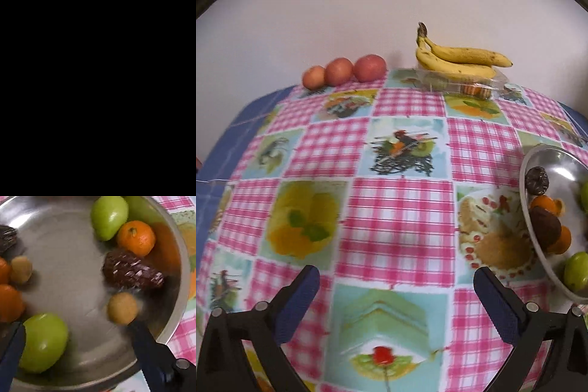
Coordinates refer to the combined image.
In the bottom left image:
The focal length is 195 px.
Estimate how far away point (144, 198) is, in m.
0.183
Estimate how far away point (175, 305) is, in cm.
12.8
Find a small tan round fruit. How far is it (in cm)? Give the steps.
Pixel: (122, 309)
Endpoints: (110, 319), (134, 297)
Apparent span = √((134 − 110)² + (319 − 297)²) = 33 px
Real span ≈ 2.7 cm
Depth = focal length × real span ÷ apparent span = 195 × 2.7 ÷ 33 = 16.0 cm
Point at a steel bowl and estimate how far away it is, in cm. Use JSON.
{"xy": [65, 207], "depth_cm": 23.4}
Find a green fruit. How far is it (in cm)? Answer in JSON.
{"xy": [44, 342], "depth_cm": 13.5}
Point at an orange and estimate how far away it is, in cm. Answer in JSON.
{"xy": [136, 237], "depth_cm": 16.7}
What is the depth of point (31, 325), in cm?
14.1
